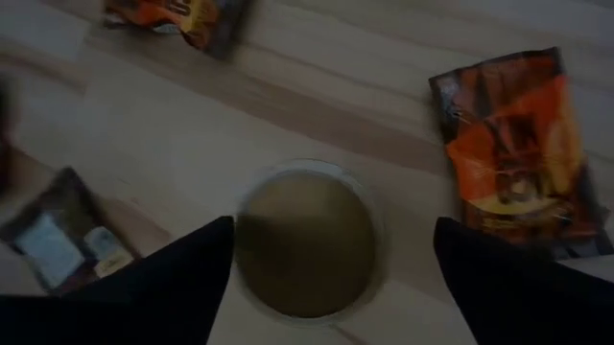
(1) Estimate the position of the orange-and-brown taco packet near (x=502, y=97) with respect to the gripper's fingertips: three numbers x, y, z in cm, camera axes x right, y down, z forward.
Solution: [10.4, -6.5, 7.6]
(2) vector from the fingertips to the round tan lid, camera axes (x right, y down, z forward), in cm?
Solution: [-1.2, 0.1, -0.9]
